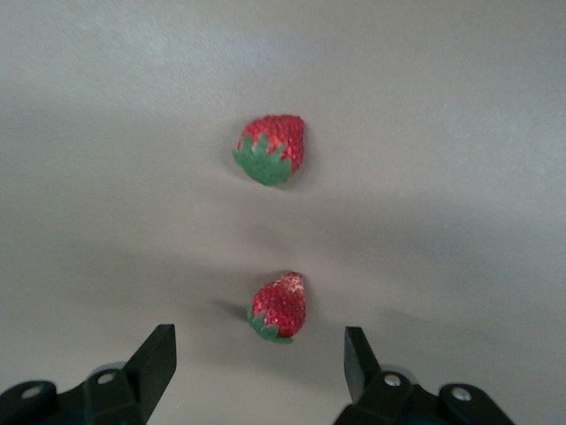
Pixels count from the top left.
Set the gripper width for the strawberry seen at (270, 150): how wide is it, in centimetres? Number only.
3.2
